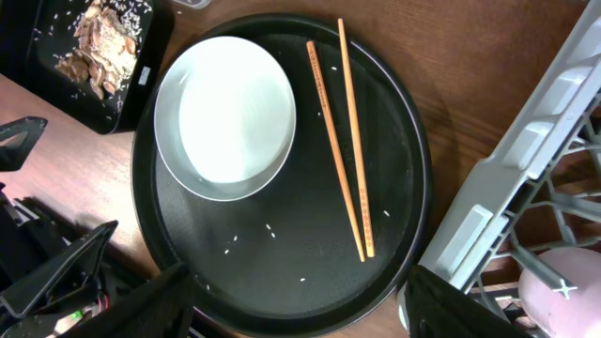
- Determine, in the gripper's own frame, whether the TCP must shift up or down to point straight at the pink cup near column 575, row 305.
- Down
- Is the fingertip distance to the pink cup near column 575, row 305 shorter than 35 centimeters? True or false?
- True
